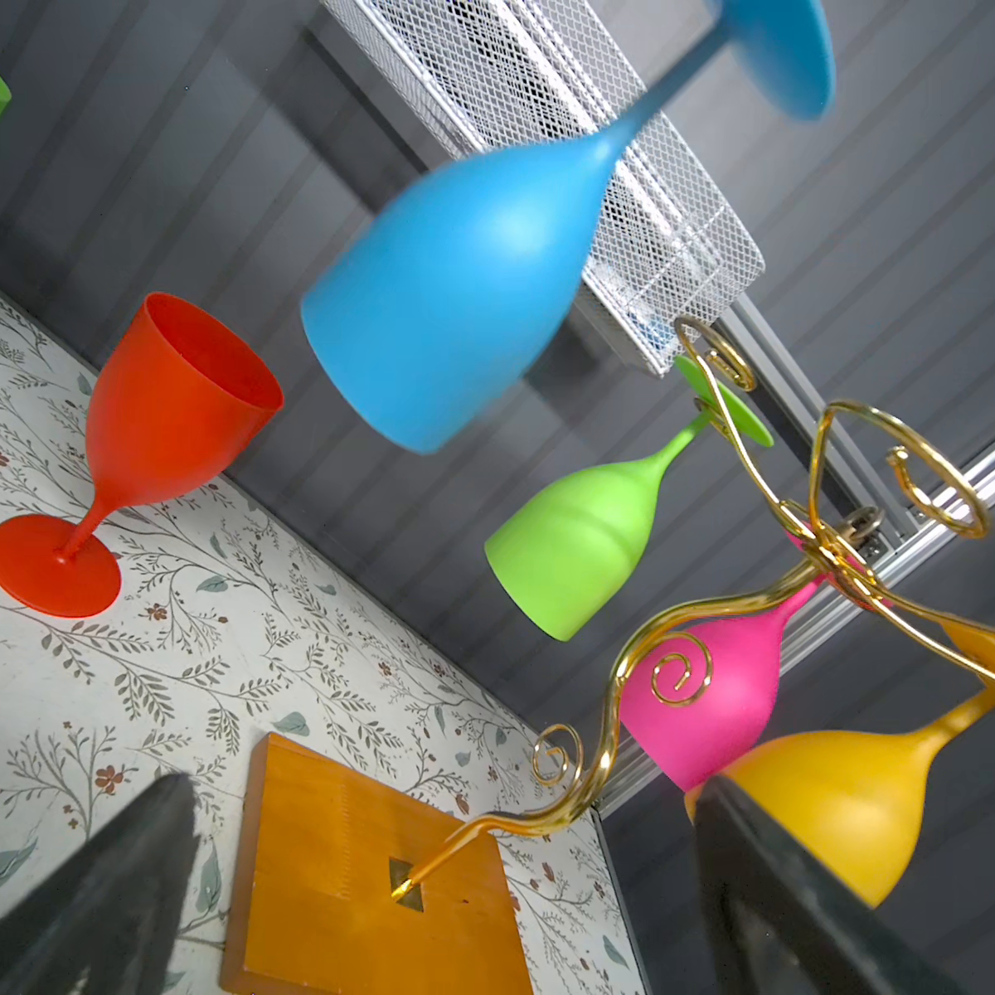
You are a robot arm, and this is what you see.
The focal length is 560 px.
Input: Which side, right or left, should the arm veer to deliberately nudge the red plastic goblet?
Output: left
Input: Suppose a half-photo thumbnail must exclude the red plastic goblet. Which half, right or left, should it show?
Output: right
